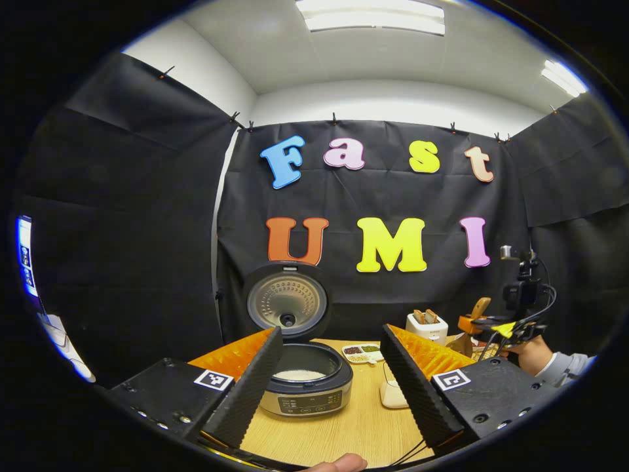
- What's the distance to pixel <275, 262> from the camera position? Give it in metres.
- Depth: 0.465 metres.
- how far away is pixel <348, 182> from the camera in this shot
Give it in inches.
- Close to 40.1 inches.
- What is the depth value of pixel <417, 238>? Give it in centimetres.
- I'd estimate 90.9 centimetres.
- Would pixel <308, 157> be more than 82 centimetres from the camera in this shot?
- Yes.
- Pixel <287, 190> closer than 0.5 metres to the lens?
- No.
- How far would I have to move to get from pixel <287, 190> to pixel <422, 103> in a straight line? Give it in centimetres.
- 121.0 centimetres
